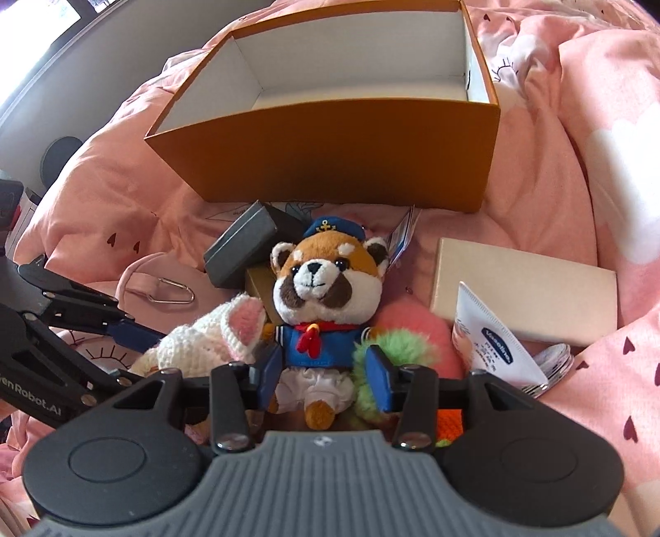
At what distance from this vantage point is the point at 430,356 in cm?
15.0

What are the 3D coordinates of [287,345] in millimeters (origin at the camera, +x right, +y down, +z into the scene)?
(-22, 40, 181)

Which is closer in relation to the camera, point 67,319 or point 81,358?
point 81,358

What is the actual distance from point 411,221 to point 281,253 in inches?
4.25

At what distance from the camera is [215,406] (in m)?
0.071

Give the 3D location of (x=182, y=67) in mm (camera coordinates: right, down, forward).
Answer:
(-246, -366, 404)

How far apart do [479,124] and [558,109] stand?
18.4cm

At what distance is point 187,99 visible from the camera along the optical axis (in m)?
0.274

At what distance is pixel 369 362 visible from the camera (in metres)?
0.128

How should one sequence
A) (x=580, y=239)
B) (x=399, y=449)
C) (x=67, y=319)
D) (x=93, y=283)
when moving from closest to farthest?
(x=399, y=449)
(x=67, y=319)
(x=580, y=239)
(x=93, y=283)

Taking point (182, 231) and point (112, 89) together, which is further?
point (112, 89)

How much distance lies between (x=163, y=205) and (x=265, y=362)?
31.5 centimetres

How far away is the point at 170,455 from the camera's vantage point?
0.046m

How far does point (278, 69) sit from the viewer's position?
1.176 feet

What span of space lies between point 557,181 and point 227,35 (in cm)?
41.2

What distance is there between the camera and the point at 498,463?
4.3 centimetres

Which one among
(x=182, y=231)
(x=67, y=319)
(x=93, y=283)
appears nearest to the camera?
(x=67, y=319)

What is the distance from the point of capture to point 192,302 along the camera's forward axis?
0.838ft

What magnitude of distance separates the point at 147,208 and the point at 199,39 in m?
1.557

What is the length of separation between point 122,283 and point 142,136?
0.219 metres

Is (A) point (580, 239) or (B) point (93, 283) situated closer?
(A) point (580, 239)

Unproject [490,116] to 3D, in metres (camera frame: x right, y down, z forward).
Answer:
(0.097, -0.095, 0.144)

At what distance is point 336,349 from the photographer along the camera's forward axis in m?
0.171
